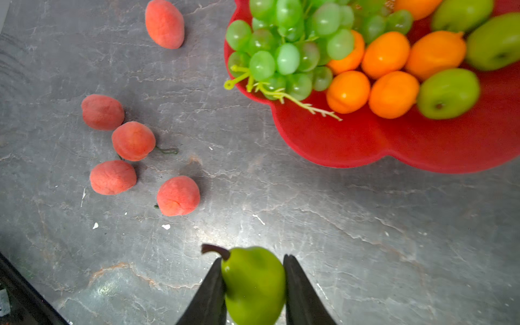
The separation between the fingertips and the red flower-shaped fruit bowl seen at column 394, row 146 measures 5 inches.
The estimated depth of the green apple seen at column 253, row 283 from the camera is 3 inches.
